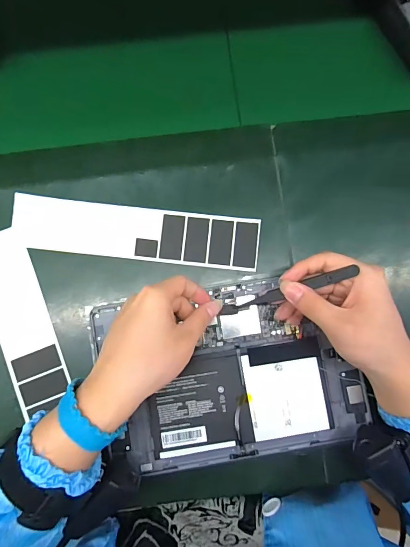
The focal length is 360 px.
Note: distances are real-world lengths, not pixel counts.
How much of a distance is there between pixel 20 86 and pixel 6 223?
7.09 inches

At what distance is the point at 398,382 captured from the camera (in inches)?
11.60

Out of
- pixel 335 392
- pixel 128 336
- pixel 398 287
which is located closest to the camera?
pixel 128 336

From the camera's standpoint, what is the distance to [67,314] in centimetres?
38.3

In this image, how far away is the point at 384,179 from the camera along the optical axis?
400 millimetres

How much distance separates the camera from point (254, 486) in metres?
0.390

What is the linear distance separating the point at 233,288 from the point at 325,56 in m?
0.317

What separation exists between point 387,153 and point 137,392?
364mm

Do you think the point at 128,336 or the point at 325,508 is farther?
the point at 325,508

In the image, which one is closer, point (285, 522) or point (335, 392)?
point (285, 522)

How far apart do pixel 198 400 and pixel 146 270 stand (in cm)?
14.7

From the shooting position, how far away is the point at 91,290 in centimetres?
38.6

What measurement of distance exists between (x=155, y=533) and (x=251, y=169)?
1.255ft

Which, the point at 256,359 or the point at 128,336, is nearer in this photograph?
the point at 128,336

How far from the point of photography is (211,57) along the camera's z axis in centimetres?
43.3

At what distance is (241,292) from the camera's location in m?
0.360

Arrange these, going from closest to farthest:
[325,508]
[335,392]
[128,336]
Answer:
[128,336], [325,508], [335,392]

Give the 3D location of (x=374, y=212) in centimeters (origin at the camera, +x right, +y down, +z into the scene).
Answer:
(19.0, -6.8, 40.0)

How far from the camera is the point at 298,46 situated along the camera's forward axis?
0.439 m

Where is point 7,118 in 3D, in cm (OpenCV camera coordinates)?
(-24.8, -19.4, 44.6)

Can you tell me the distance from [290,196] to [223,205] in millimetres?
76

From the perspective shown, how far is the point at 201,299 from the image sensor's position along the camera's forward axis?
1.121 feet

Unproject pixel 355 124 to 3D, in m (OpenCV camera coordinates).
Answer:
(0.165, -0.164, 0.392)
